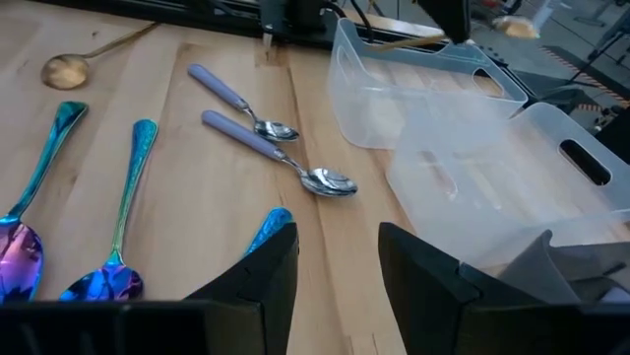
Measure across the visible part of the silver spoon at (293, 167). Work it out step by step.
Actual span ≈ 15.6 cm
Edges: (202, 121), (349, 195)
Span in the image = √((349 − 202)² + (195 − 121)²) = 165 px
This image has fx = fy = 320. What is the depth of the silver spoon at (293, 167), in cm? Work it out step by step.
Depth = focal length × actual span ÷ span in the image = 320 × 15.6 ÷ 165 = 30.3 cm
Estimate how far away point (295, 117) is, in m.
0.347
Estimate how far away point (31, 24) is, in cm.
34.2
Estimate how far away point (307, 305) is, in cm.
21.5
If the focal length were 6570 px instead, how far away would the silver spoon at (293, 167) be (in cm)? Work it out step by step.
Depth = focal length × actual span ÷ span in the image = 6570 × 15.6 ÷ 165 = 621.2 cm
